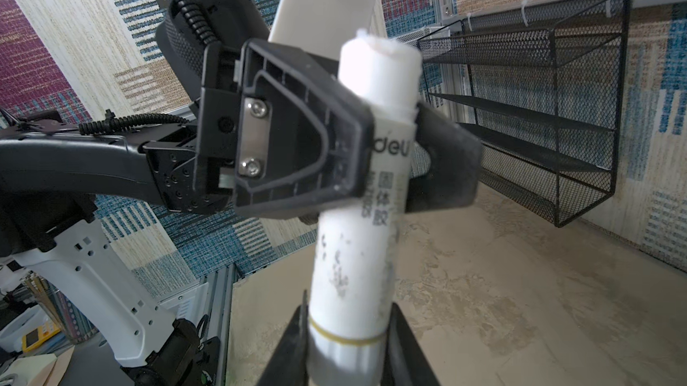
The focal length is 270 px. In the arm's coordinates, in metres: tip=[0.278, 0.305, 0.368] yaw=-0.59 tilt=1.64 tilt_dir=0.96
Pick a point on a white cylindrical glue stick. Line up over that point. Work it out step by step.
White cylindrical glue stick: pixel (379, 69)
Where the gripper would land: (344, 322)
Offset right in the picture ≈ 0.028 m
Offset up in the picture ≈ 0.002 m
Picture right, in the arm's axes = (cos(yaw), sin(yaw)) = (cos(-0.59), sin(-0.59)) = (0.831, -0.556)
Picture up, in the arm's axes = (-sin(yaw), cos(yaw)) = (0.556, 0.831)
Move = offset right · picture right + offset up · picture up = 0.028 · (0.831, -0.556) + 0.002 · (0.556, 0.831) = (0.024, -0.014) m
Goal = tip + move = (0.278, 0.305) + (0.024, -0.014) = (0.302, 0.291) m
Length of the move = √(0.024² + (-0.014)²) = 0.028 m
Lined up before moving (within 0.02 m)? 0.028 ≥ 0.02, so no
